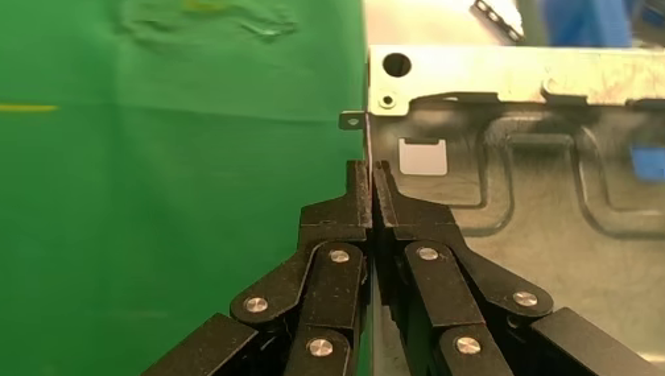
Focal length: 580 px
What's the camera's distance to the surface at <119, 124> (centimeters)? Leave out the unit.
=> 53.0
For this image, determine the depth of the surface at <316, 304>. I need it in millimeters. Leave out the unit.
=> 101
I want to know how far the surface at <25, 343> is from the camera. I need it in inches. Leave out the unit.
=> 17.4
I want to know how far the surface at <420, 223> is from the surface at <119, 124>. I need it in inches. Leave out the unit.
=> 18.1
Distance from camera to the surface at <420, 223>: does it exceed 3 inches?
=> Yes.
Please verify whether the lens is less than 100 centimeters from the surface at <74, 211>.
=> Yes.
